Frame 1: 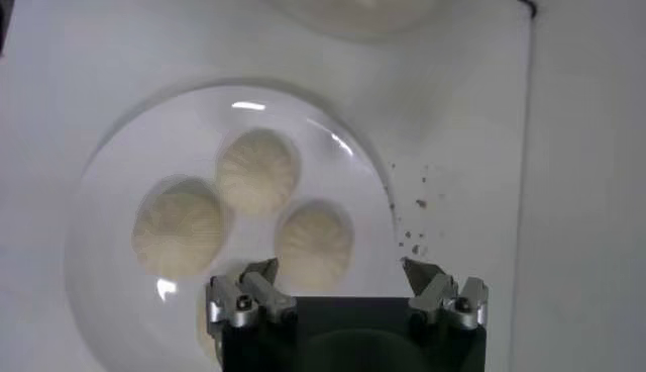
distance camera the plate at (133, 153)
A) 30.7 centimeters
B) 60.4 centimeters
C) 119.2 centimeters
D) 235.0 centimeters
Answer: A) 30.7 centimeters
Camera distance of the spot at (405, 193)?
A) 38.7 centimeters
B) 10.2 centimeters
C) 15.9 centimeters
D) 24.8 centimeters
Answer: A) 38.7 centimeters
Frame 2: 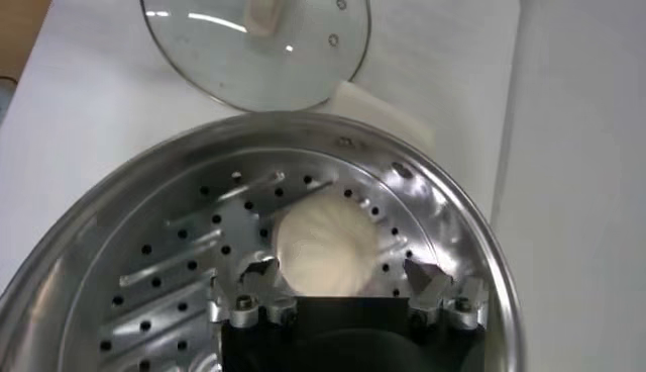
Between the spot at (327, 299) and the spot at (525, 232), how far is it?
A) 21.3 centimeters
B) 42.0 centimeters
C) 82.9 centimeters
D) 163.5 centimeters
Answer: B) 42.0 centimeters
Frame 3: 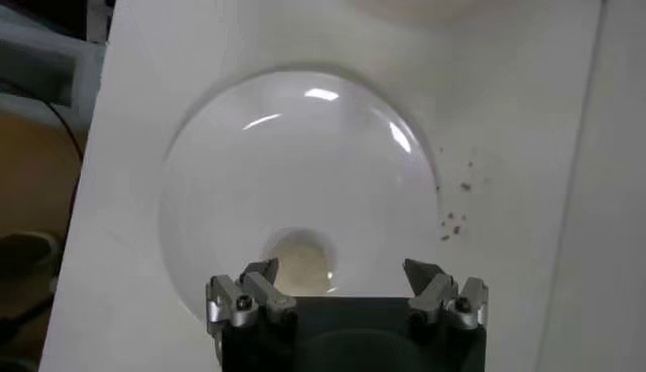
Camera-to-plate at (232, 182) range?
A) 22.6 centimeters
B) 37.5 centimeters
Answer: B) 37.5 centimeters
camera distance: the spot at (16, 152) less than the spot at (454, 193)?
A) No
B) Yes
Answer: A) No
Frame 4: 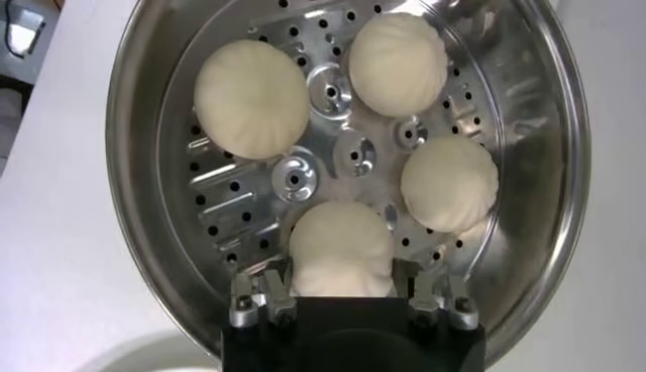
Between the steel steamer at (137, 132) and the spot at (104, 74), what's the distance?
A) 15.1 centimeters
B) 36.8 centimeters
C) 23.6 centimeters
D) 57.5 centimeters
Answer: C) 23.6 centimeters
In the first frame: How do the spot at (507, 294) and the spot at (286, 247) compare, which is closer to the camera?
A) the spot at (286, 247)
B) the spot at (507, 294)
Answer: A) the spot at (286, 247)
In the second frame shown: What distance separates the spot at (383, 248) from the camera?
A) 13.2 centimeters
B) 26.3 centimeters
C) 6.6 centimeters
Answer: B) 26.3 centimeters
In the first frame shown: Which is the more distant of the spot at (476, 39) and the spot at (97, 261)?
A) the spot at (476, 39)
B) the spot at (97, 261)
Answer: A) the spot at (476, 39)
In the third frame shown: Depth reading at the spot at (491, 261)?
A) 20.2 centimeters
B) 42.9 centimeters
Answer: B) 42.9 centimeters
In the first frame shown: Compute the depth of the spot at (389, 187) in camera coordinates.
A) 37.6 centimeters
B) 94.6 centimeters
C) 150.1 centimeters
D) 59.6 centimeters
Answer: A) 37.6 centimeters
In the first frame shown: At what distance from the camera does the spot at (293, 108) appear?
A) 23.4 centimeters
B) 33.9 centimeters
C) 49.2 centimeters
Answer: B) 33.9 centimeters
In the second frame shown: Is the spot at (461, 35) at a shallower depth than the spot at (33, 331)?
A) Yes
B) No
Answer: B) No
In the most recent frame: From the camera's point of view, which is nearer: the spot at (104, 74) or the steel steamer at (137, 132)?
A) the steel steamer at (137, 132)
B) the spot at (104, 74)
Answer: A) the steel steamer at (137, 132)
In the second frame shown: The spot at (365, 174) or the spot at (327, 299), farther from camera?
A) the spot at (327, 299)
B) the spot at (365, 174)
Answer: B) the spot at (365, 174)
